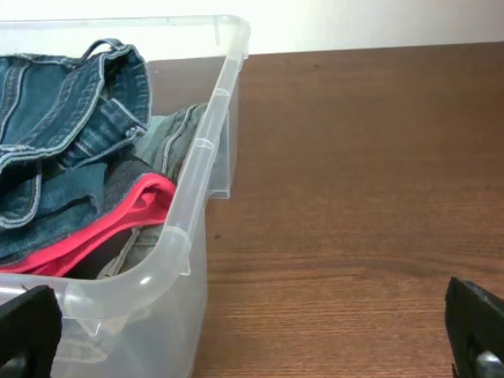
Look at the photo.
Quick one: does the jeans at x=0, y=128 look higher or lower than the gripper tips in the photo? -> higher
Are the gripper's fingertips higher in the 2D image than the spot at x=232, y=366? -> yes
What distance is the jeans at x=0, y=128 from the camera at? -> ~0.264m
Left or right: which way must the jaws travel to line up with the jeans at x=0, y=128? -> left
